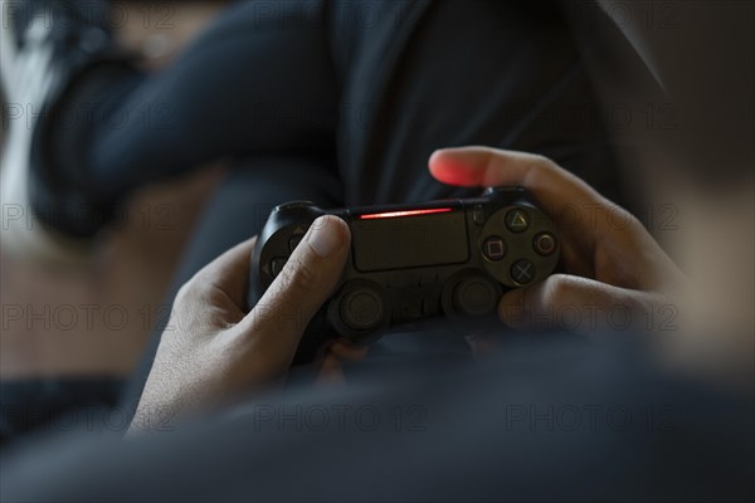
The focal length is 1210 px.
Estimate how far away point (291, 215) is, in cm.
60.7
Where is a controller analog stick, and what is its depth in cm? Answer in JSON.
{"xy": [475, 297], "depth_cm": 60.9}
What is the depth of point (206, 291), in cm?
63.9
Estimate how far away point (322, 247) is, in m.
0.58
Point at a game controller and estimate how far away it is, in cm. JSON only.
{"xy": [415, 260], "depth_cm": 60.6}
